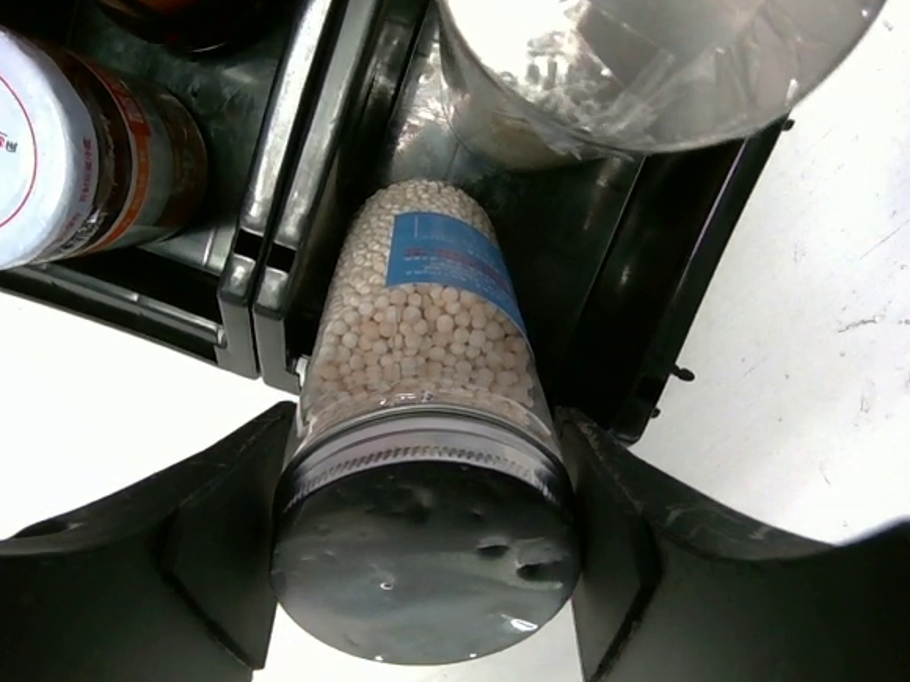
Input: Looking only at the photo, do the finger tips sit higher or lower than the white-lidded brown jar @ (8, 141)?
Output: Lower
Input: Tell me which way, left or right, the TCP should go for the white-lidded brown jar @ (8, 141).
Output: Left
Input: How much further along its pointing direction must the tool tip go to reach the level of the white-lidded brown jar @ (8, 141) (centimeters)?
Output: 5.9 cm
